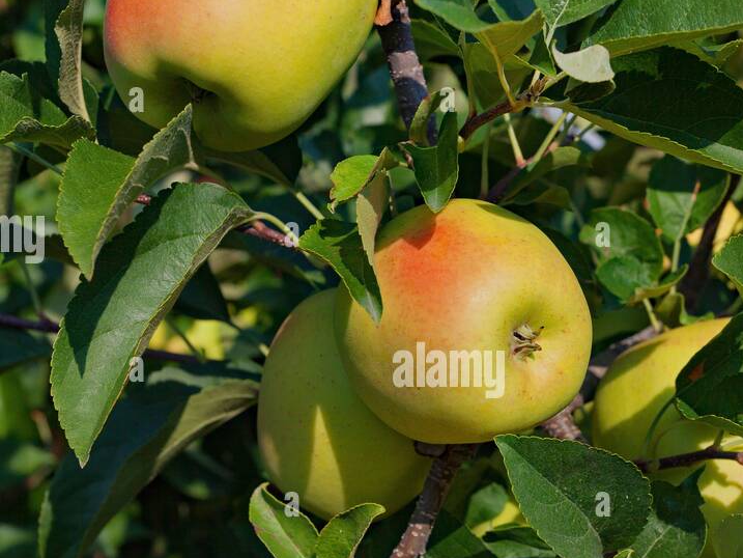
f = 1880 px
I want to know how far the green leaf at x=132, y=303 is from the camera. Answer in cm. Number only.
50.1
